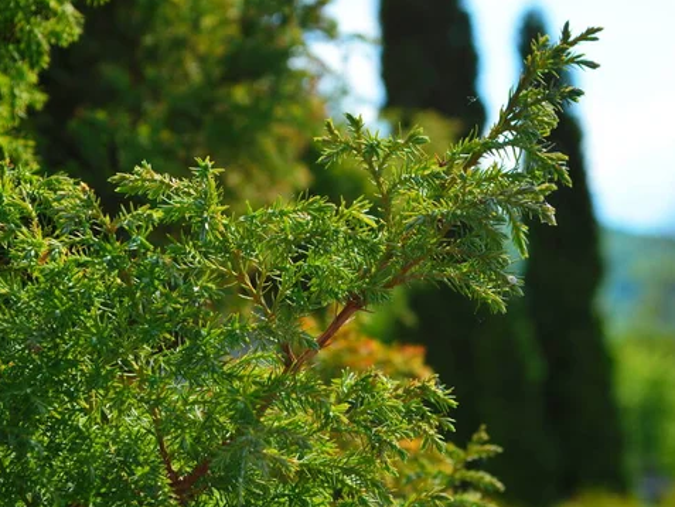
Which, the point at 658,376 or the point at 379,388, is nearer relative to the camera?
the point at 379,388

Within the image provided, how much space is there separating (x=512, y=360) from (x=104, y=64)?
32.1ft

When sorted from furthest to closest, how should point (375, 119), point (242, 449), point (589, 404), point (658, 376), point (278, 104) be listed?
point (658, 376)
point (589, 404)
point (375, 119)
point (278, 104)
point (242, 449)

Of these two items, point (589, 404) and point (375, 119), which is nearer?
point (375, 119)

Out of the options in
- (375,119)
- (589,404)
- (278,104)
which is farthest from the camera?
(589,404)

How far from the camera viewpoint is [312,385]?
247cm

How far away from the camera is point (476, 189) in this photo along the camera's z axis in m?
2.47

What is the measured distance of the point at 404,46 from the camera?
14.7 m

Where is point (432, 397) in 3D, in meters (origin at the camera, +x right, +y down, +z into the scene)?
(0.25, 0.38, 2.62)

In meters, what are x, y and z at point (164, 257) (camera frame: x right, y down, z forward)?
(-0.41, 0.01, 2.38)

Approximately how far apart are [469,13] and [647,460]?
18.5m

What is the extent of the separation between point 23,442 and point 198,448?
420 millimetres

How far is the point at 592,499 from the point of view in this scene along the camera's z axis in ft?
50.3

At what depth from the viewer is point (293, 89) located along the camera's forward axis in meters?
7.41

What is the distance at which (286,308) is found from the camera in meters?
2.58

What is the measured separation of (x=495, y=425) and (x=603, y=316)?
364 centimetres

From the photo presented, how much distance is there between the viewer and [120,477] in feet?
8.15

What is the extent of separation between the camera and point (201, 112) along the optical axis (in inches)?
272

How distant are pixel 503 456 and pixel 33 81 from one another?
1253 cm

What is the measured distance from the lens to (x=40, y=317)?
244 cm

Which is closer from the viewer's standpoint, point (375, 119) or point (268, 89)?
point (268, 89)

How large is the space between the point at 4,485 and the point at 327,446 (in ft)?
2.67

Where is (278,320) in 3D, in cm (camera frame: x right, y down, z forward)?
(-15, 17, 249)
